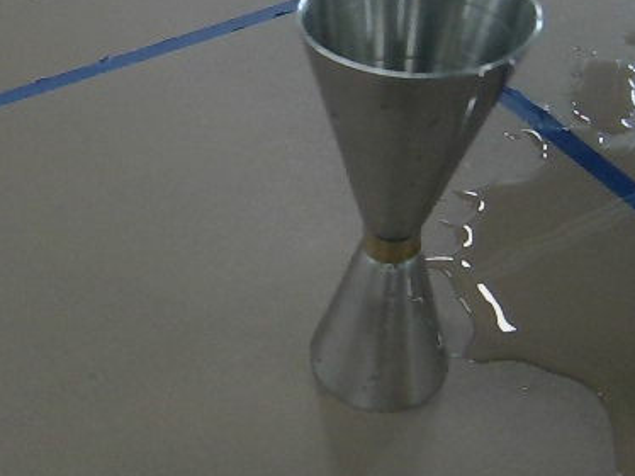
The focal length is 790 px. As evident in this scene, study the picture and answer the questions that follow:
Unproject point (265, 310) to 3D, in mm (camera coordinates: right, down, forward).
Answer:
(-17, 24, 258)

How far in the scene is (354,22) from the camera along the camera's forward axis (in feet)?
0.584

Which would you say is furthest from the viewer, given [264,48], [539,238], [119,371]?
[264,48]

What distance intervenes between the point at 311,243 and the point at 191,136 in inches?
3.05

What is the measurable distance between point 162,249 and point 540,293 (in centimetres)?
12.8

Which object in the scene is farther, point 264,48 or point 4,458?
point 264,48

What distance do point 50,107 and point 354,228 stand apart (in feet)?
0.485

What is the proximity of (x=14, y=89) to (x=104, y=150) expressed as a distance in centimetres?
6.5

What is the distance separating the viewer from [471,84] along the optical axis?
0.151 m

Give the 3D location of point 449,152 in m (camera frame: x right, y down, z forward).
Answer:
(0.028, -0.018, 0.171)

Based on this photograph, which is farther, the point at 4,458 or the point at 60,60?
the point at 60,60

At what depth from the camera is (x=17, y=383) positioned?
0.777 ft

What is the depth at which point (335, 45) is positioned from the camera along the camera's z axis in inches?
6.92

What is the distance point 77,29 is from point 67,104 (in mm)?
61

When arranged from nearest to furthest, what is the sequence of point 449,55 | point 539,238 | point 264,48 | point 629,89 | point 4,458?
point 449,55 < point 4,458 < point 539,238 < point 629,89 < point 264,48

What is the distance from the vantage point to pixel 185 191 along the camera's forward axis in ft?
0.976

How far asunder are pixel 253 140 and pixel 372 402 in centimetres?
13.0

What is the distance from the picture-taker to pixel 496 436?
228 mm

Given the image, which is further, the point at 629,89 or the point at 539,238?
the point at 629,89

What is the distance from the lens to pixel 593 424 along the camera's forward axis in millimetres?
232

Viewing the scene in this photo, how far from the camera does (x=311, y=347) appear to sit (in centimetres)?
24.6

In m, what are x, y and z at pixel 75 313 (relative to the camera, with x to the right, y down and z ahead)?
(-0.080, 0.025, 0.256)

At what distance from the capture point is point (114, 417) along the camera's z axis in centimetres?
23.0
